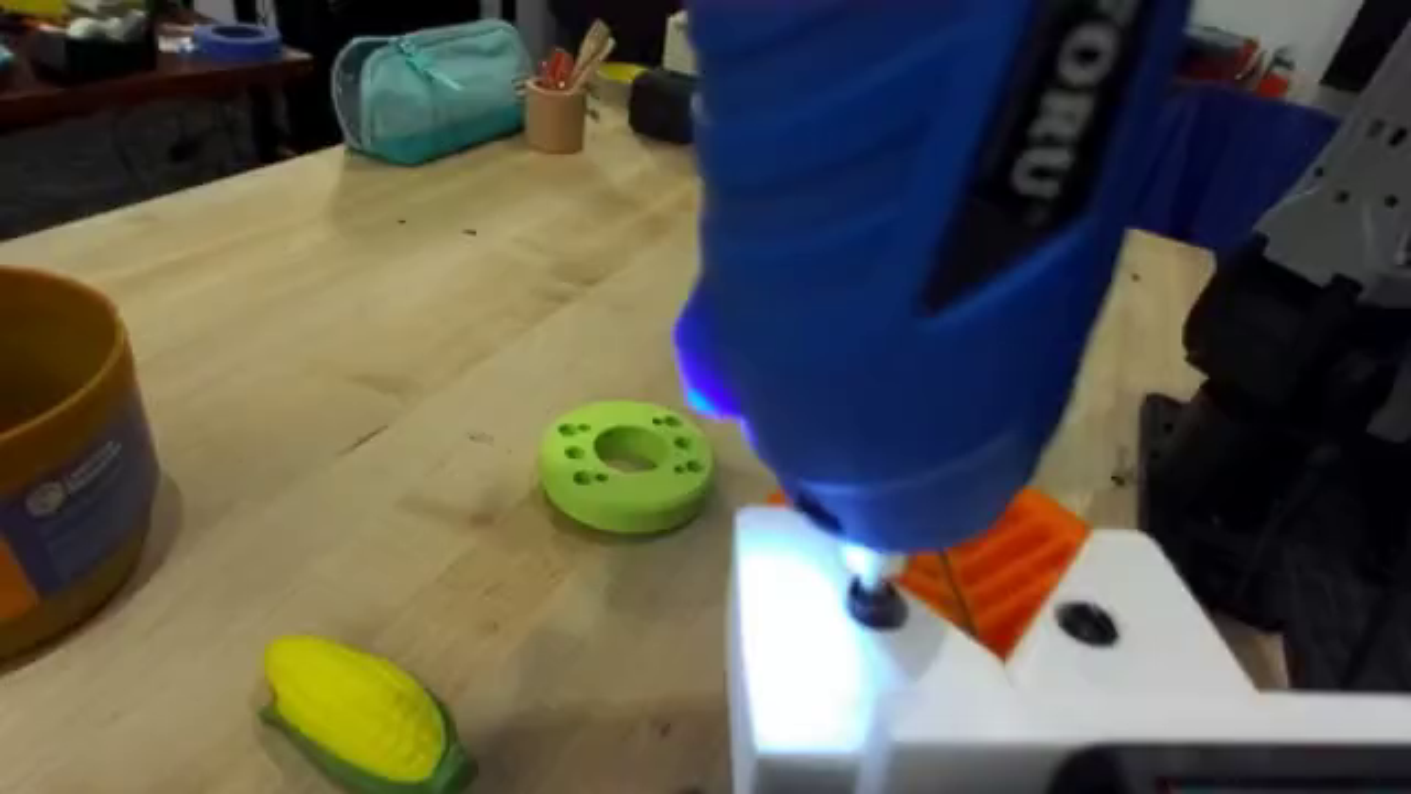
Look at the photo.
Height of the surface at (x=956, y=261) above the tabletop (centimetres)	25.0
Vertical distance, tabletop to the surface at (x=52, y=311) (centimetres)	8.6
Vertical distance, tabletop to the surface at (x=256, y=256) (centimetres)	0.0
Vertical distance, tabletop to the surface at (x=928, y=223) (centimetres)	25.3
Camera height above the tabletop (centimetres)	27.4
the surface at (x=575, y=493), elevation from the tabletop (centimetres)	1.9
